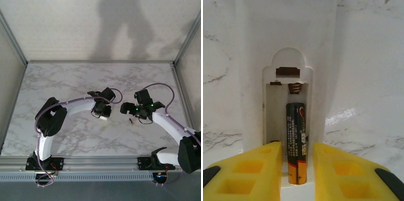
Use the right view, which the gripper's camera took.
finger alignment to the batteries near (296, 134) = left: 1 mm / up: 13 mm
TCP to the white remote control near (289, 46) along tool axis = 12 mm
EE-frame vertical error the white remote control near (289, 46) = up: 56 mm
end effector lateral offset to the white remote control near (289, 46) = left: 5 mm
